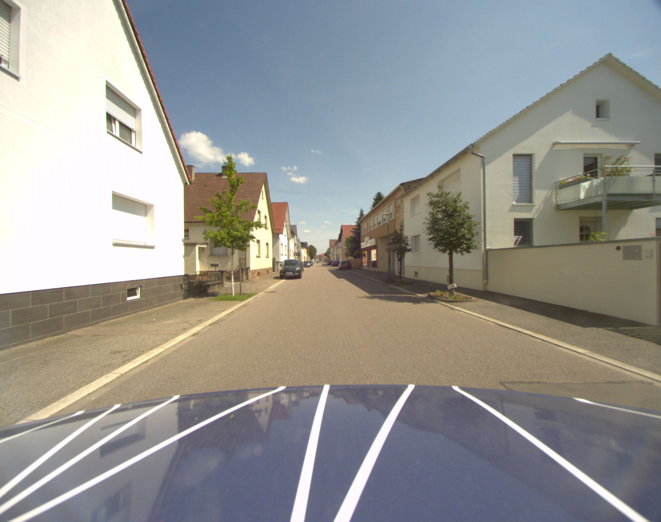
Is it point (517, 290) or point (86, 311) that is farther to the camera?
point (517, 290)

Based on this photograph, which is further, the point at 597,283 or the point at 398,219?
the point at 398,219

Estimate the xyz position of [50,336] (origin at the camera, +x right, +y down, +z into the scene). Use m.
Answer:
(-5.58, 1.51, 4.90)

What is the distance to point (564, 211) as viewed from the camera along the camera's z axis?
35.1ft

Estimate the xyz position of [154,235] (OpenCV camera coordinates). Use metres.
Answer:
(-5.72, -0.81, 8.00)

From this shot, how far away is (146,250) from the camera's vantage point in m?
7.75

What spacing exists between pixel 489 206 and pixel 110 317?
13.7 m

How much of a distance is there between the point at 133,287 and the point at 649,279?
12.4 m

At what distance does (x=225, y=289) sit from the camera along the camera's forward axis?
1392cm

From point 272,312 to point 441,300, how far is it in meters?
6.35

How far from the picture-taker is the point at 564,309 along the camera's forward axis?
23.5 feet

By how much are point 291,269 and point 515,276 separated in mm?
15302

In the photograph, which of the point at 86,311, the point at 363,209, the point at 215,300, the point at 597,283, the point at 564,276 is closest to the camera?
the point at 86,311

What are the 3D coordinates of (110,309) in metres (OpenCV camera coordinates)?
(-5.64, 1.23, 6.31)

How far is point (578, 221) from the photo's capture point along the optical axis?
36.1ft

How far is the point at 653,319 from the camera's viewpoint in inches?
204

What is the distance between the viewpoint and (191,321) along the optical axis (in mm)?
7084

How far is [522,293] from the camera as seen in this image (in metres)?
8.75

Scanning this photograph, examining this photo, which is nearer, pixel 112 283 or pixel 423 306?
pixel 112 283

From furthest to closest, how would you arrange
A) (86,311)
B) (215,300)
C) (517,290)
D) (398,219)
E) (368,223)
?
(368,223)
(398,219)
(215,300)
(517,290)
(86,311)

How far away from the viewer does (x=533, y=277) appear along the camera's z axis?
828 centimetres

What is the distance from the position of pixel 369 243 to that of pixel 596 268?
87.3ft

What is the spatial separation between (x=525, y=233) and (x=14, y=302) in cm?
1868
